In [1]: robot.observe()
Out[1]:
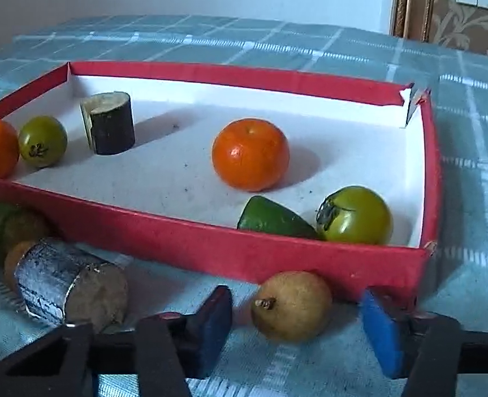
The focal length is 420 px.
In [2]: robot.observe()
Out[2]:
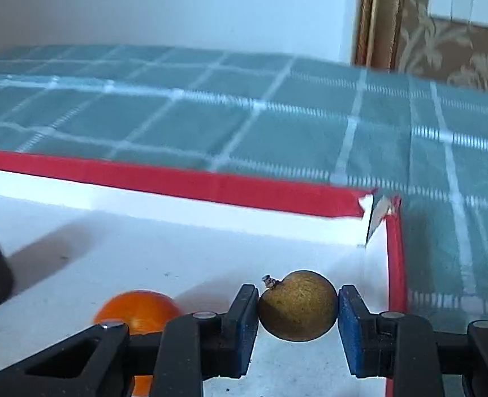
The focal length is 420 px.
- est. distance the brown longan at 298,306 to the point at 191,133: 26 centimetres.
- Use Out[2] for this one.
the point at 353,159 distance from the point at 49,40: 77 centimetres.
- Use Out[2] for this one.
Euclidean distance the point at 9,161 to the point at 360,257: 24 centimetres.
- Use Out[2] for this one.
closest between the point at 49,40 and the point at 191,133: The point at 191,133.
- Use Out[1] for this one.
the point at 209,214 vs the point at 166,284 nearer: The point at 166,284.
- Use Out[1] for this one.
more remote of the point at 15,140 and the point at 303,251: The point at 15,140.
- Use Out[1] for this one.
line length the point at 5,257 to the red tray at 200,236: 10 centimetres.
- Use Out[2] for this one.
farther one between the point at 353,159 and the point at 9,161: The point at 353,159.
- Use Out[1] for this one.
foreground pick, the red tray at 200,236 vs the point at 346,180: The red tray at 200,236.
